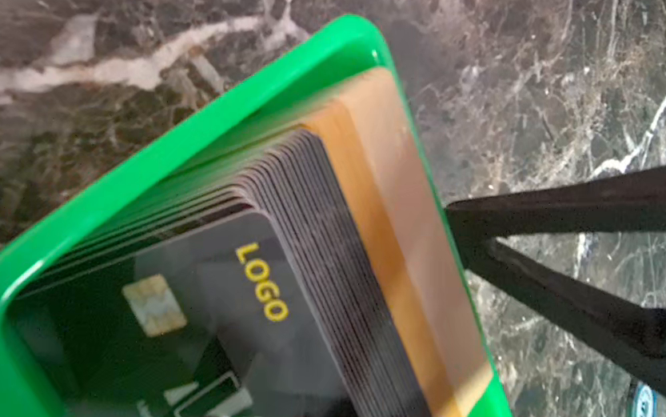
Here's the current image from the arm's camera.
Tell me the distance from the camera to the black VIP card near [248, 330]. (in centimeters) Use a full sentence.
Answer:
The black VIP card near [248, 330] is at a depth of 9.7 cm.
Compute the norm of the vector from point [447, 274] to the black VIP card near [248, 330]. (in centimeters) Reply in plain English.
Answer:
Straight-line distance, point [447, 274] to the black VIP card near [248, 330]: 5.6 cm.
What depth would a depth sensor at the camera report for point [225, 378]? (in centimeters) Use a full sentence.
Answer:
In this image, the depth of point [225, 378] is roughly 10.1 cm.
How far from the camera would you say point [243, 153] is? (in centimeters) Use a full sentence.
Answer:
Point [243, 153] has a depth from the camera of 9.8 cm.
Less than 30 cm from the camera: is that where point [447, 274] is? Yes or no?
Answer:
yes
